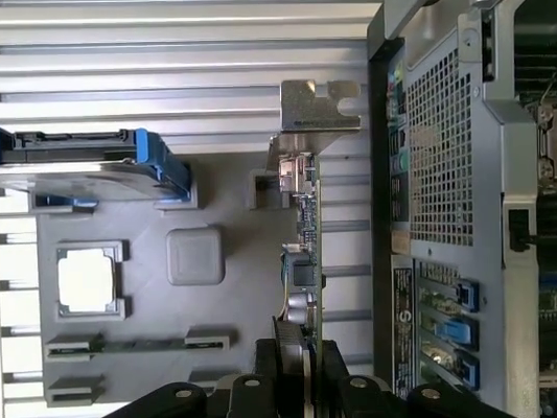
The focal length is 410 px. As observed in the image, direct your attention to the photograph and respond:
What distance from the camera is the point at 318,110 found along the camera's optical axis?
0.138m

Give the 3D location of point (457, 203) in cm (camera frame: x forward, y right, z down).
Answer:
(23.5, 10.0, -0.3)

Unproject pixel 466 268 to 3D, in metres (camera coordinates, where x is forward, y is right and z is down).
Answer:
(0.224, 0.102, 0.032)

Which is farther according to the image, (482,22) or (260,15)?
(260,15)

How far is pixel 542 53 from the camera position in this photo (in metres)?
0.353

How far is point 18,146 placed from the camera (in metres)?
0.193

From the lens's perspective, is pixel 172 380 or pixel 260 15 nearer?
pixel 172 380

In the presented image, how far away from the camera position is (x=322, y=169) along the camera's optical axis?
36.0 cm

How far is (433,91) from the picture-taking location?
10.51 inches

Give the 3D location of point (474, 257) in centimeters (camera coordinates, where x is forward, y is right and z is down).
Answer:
(21.6, 10.2, 2.5)

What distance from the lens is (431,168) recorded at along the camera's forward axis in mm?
271

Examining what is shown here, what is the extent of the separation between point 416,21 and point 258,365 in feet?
0.898

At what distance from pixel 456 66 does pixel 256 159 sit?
0.168 metres

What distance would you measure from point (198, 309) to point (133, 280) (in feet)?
0.194

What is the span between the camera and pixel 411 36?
0.305 meters

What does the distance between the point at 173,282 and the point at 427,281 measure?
0.202m

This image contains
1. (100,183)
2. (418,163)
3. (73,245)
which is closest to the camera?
(100,183)

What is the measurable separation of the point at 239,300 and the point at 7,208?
0.689 ft

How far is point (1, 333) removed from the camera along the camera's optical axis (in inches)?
13.28

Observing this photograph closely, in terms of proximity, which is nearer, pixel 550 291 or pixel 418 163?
pixel 418 163

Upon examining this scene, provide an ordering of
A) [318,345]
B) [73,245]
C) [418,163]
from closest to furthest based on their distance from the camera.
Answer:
[318,345]
[418,163]
[73,245]

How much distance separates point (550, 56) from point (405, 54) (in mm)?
141

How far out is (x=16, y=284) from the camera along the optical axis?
338 mm
